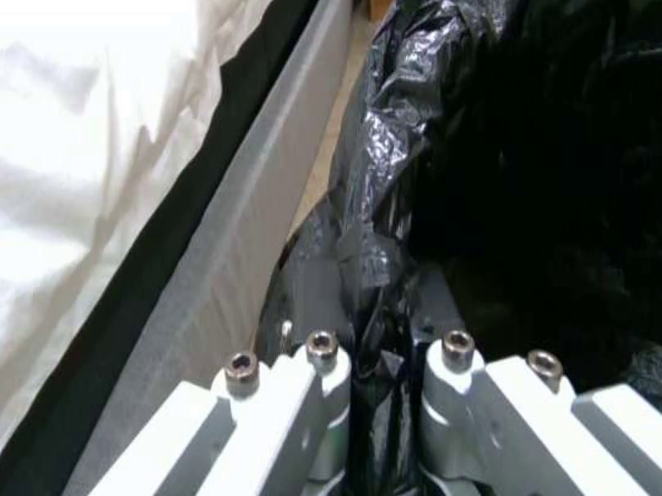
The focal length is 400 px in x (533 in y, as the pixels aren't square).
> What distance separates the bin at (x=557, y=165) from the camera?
Around 179 mm
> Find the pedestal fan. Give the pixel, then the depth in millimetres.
Not visible
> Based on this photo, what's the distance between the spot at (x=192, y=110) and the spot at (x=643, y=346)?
Around 387 mm
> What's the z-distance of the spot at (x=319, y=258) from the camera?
Around 122 mm
